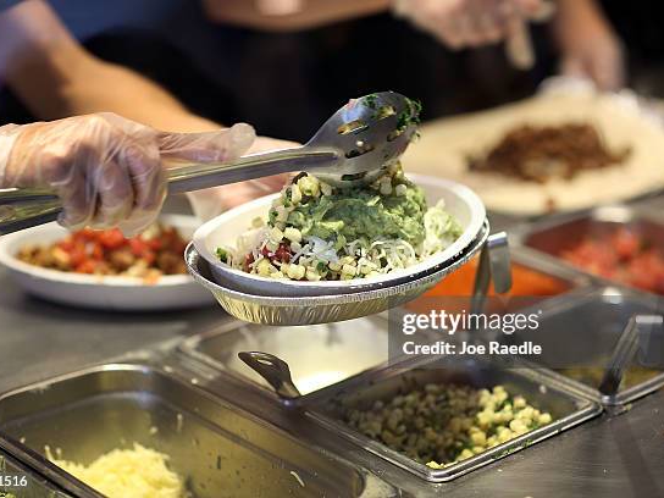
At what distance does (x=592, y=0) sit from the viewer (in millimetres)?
4085

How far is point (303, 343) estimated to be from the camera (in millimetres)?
2085

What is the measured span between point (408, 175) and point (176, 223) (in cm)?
69

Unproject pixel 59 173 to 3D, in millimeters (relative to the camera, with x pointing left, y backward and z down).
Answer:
(373, -1461, -103)

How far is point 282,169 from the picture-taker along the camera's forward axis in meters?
1.58

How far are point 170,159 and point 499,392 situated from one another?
29.2 inches

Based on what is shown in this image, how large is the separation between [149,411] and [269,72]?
2.01 meters

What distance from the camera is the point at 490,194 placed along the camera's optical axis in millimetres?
2938

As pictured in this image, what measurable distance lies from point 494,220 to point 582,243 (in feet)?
0.76

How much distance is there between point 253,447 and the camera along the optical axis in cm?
179

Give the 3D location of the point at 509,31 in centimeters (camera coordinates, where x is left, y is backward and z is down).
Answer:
(-54, -326, -66)

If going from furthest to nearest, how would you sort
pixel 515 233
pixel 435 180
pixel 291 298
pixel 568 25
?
1. pixel 568 25
2. pixel 515 233
3. pixel 435 180
4. pixel 291 298

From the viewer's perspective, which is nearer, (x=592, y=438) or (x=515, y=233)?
(x=592, y=438)

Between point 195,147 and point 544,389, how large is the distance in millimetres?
743

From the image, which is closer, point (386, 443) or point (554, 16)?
point (386, 443)

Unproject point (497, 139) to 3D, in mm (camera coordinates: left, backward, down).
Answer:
(-520, -3377, -344)

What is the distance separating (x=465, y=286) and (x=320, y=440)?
2.29 ft

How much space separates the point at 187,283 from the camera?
2159mm

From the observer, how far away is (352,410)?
6.11 ft

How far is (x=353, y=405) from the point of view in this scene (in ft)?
6.15

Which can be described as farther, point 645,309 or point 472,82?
point 472,82

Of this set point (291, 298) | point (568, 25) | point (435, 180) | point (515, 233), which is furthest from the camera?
point (568, 25)

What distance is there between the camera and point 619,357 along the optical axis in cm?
179
